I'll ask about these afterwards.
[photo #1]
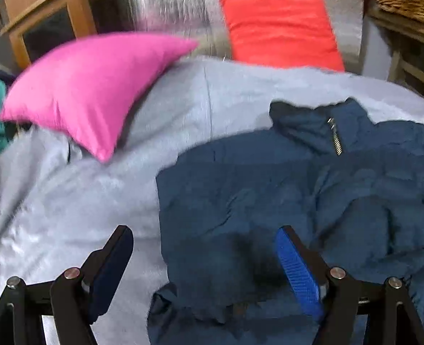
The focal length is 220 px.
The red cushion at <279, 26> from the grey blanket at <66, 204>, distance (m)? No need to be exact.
0.77 metres
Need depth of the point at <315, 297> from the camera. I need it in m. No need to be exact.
It's roughly 0.06 metres from the lens.
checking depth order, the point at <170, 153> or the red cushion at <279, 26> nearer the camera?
It looks like the point at <170, 153> is nearer.
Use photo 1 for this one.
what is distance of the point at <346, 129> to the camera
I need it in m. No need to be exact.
About 0.28 metres from the camera.
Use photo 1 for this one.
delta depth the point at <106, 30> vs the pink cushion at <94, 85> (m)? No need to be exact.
0.35 metres, approximately.
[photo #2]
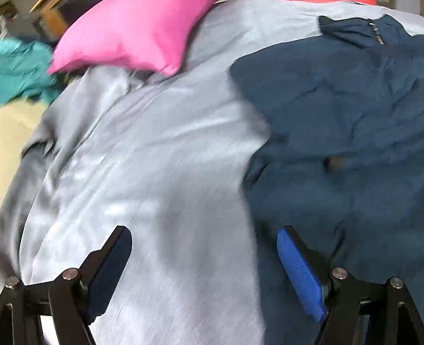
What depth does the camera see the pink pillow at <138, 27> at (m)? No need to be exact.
That's 0.30 metres.
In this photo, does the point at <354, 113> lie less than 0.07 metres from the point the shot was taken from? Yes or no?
No.
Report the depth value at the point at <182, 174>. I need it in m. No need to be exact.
About 0.23 metres.
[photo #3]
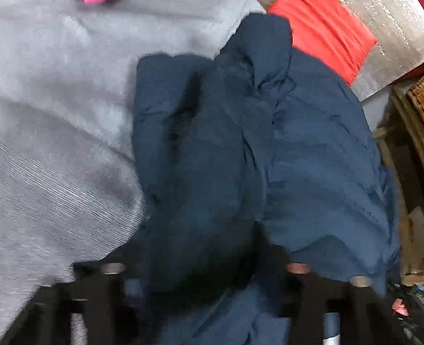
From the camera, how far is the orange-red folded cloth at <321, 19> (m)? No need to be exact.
Roughly 0.52 metres.
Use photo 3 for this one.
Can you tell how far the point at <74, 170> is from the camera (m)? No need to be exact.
Estimated at 0.12 metres.
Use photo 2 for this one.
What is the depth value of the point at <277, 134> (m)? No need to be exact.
That's 0.18 metres.
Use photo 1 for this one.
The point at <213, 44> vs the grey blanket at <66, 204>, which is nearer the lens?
It's the grey blanket at <66, 204>.
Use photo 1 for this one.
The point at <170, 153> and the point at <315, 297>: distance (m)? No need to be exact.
About 0.32 metres, straight-line.
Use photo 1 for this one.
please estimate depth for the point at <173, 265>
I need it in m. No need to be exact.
0.18 metres.
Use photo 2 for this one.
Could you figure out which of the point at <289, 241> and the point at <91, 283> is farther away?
The point at <289, 241> sits farther back.
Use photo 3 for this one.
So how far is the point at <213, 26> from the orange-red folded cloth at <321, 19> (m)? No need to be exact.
I'd say 0.48 metres.
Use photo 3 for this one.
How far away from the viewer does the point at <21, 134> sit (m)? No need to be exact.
Estimated at 0.11 metres.
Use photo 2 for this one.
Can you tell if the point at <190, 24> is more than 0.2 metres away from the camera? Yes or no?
Yes.
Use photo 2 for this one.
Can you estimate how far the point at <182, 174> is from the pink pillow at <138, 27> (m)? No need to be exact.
0.27 metres
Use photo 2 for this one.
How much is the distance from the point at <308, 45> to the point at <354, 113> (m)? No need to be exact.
Roughly 0.18 metres in a straight line.
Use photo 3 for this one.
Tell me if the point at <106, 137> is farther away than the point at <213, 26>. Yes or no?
No.
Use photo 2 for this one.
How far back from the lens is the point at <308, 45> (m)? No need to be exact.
It's about 0.27 metres away.
